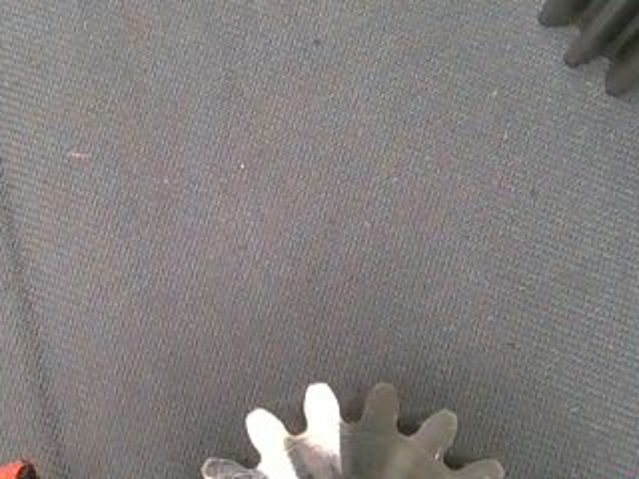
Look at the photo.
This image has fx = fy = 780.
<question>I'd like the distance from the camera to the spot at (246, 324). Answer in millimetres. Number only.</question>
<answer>121</answer>
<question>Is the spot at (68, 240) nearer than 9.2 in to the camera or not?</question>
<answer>Yes.</answer>
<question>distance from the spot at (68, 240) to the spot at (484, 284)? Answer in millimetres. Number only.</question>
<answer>66</answer>
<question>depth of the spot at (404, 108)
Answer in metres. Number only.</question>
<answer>0.131</answer>
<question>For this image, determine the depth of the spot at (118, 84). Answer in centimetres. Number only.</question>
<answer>13.0</answer>
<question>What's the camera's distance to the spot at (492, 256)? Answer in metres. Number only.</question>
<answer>0.126</answer>
